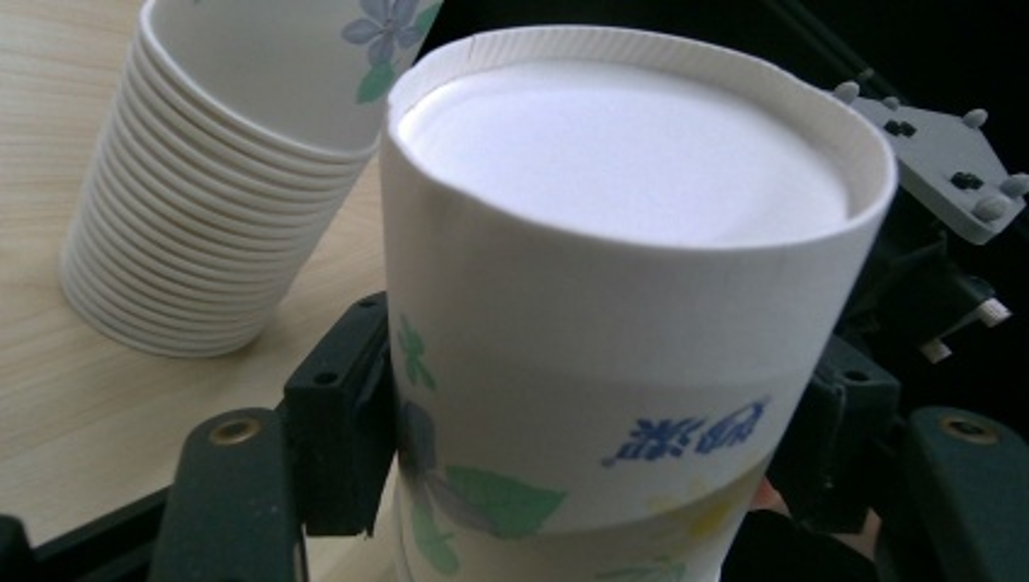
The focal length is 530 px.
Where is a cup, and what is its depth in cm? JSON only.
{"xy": [607, 364], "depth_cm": 5.0}
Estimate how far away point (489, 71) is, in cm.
7.6
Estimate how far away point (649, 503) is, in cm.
6.2
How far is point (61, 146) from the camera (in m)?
0.218
